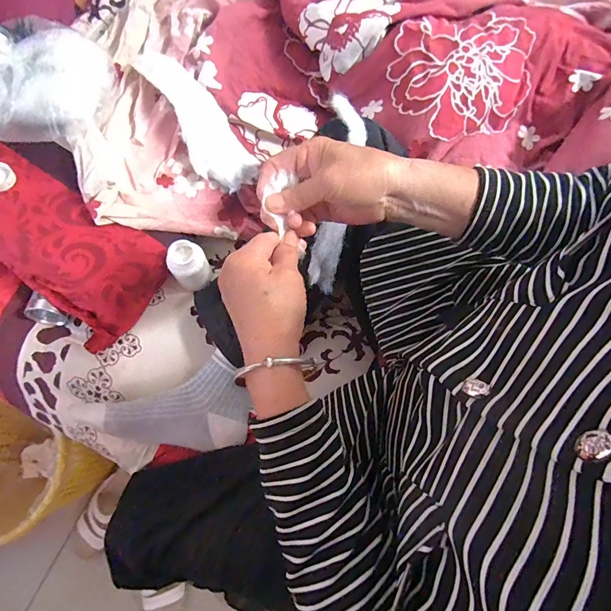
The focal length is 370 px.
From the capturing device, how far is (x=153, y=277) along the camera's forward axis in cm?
51.3

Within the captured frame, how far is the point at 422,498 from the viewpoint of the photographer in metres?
0.230

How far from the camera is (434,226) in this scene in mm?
339

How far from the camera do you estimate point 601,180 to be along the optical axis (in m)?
0.321

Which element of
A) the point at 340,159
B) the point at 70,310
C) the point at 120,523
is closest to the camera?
the point at 340,159

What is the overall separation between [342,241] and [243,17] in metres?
0.399

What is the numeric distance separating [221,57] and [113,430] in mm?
552

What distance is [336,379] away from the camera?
52.1cm

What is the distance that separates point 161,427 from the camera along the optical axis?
482 mm

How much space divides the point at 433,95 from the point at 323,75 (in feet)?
0.592

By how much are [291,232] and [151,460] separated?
39.9cm

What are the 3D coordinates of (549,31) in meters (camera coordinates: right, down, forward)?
(0.350, -0.394, 0.525)

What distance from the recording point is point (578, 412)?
178 millimetres

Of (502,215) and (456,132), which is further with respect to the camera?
(456,132)

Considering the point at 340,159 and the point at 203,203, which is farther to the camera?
the point at 203,203

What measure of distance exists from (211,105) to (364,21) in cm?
24.1

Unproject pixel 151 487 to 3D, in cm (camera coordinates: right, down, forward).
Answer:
(-20.2, 23.8, 47.8)

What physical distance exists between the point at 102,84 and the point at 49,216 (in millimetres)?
213

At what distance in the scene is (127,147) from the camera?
1.764ft

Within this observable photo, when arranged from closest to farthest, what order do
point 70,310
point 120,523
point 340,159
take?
point 340,159 → point 120,523 → point 70,310

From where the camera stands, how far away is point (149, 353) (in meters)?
0.530

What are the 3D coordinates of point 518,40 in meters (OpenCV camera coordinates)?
(0.291, -0.361, 0.499)

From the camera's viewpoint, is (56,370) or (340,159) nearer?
(340,159)
